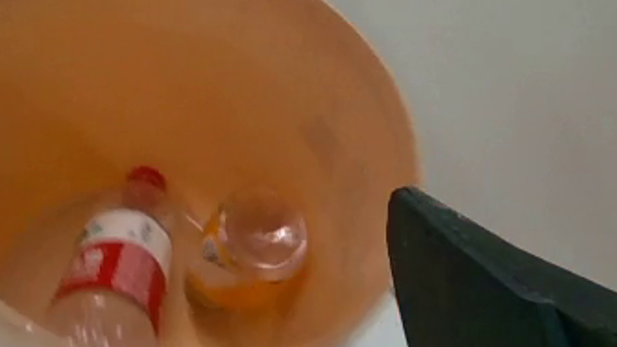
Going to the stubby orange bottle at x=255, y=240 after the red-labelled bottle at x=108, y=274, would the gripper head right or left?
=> Right.
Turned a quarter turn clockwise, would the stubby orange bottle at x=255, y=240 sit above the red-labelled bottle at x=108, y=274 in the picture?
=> No.
